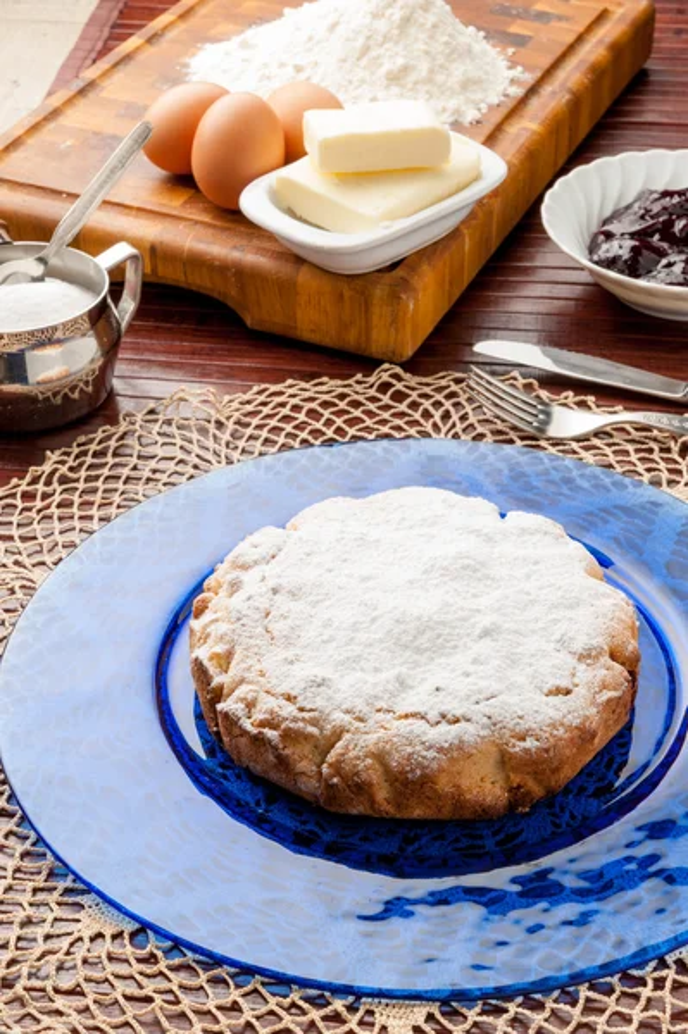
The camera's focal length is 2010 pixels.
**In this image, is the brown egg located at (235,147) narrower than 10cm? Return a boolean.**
true

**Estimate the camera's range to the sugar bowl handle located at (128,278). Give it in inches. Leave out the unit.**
38.9

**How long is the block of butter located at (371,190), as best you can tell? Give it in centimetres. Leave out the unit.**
9.9

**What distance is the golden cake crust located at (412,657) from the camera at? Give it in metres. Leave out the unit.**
0.745

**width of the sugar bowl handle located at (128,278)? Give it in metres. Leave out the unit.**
0.018

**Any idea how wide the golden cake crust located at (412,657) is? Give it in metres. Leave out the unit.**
0.166

